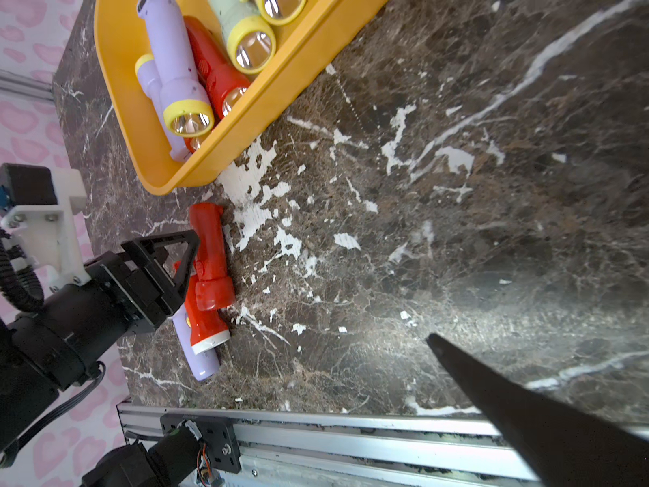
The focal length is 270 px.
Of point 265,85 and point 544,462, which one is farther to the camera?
point 265,85

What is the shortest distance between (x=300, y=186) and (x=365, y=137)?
0.234 ft

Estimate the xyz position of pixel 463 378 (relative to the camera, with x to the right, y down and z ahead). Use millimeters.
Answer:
(38, 35, 79)

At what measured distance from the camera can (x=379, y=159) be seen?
22.7cm

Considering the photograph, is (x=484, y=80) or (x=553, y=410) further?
(x=484, y=80)

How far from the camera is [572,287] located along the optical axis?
178 mm

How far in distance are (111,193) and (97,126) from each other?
0.131 meters

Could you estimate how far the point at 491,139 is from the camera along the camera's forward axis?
0.634 ft

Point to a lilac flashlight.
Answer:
(201, 362)

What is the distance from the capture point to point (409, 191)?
21.9 centimetres

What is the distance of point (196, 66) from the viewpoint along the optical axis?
10.80 inches

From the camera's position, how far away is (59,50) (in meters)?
0.566

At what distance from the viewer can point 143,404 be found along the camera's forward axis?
1.568ft

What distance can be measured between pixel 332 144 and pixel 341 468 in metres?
0.285

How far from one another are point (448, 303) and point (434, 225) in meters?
0.054

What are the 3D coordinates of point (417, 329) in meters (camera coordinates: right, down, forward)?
(0.072, 0.064, 0.224)

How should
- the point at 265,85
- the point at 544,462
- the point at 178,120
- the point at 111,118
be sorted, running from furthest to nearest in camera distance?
the point at 111,118
the point at 178,120
the point at 265,85
the point at 544,462

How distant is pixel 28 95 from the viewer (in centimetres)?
57.7
